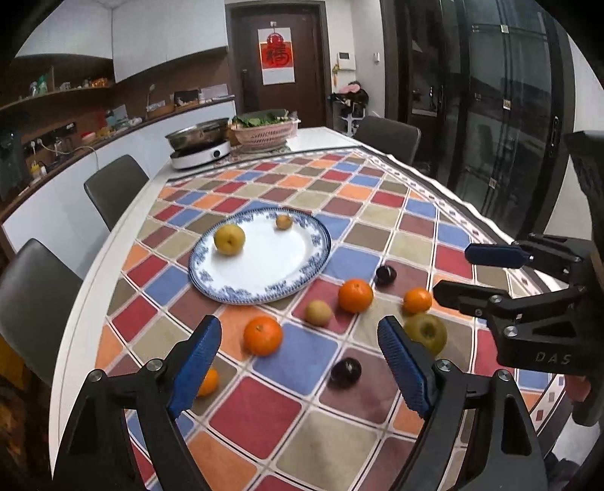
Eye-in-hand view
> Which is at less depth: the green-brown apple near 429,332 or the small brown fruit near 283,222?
Pretty sure it's the green-brown apple.
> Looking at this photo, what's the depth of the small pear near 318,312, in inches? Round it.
Its depth is about 9 inches.
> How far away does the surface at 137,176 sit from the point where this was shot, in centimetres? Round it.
The camera is 81 centimetres from the surface at 137,176.
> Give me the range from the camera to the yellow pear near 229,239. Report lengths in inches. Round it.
Close to 13 inches.
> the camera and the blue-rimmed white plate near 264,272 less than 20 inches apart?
yes
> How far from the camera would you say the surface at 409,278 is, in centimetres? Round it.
Depth: 29 centimetres.
